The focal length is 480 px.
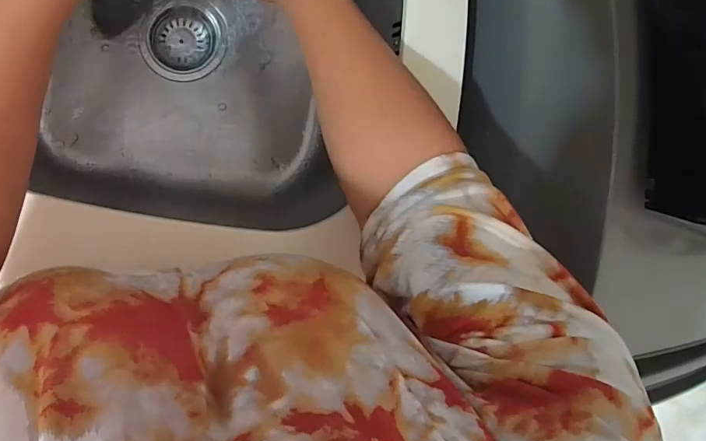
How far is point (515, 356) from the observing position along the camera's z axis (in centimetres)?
22.1

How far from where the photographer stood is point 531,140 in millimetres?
434

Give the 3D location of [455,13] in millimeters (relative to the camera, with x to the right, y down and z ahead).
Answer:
(112, -191, 430)

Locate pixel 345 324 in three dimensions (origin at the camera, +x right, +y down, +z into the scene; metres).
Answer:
(-0.002, 0.050, 0.230)

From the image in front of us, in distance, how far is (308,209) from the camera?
0.534 meters

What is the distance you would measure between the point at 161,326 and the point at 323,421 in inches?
3.44

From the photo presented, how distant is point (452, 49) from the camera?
431mm

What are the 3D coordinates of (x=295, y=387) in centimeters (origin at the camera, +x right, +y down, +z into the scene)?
(-2.2, 7.4, 20.6)

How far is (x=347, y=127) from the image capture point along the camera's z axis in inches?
14.24

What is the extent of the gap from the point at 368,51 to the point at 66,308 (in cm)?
29.0

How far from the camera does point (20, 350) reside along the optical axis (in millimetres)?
155

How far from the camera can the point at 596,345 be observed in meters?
0.219

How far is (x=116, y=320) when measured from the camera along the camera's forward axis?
0.189m

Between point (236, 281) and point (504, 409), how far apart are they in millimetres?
156

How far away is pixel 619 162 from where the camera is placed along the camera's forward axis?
322 mm
